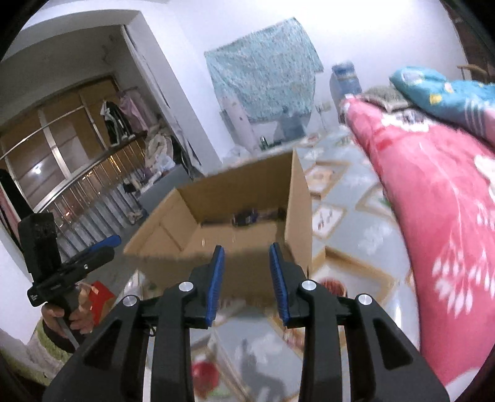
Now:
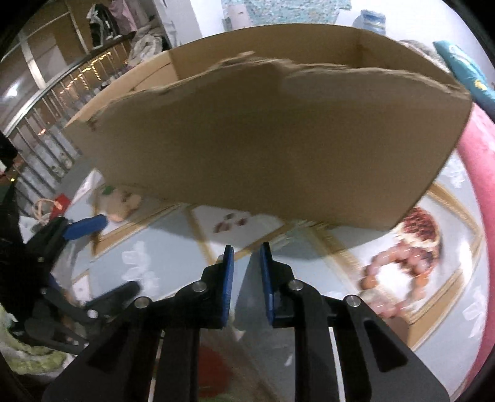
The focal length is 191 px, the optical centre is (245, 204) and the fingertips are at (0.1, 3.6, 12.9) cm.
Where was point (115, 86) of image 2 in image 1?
[148, 223]
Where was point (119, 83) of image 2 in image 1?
[150, 221]
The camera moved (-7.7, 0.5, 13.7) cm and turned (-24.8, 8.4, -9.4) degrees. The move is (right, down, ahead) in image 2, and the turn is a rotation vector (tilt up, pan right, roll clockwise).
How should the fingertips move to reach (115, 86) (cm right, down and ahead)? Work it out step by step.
In image 1: (148, 223)
Lens distortion: too large to triangulate
Depth by eye ≈ 16.2 cm
Right of the camera ≈ -16.2 cm
Down from the camera ≈ -14.8 cm
From the fingertips = (right, down, depth) − fingertips = (-16.2, -14.8, 16.2) − (0.1, 3.6, 12.9) = (-16.3, -18.4, 3.3) cm
Between the fingers? no
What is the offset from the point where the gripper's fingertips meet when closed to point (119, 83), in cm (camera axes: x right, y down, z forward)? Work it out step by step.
In image 1: (150, 221)
Lens distortion: too large to triangulate
Depth by eye ≈ 16.5 cm
Right of the camera ≈ -16.0 cm
Down from the camera ≈ -15.4 cm
From the fingertips = (right, down, depth) − fingertips = (-16.0, -15.4, 16.5) − (0.1, 3.6, 12.9) = (-16.1, -19.0, 3.6) cm
Between the fingers? no
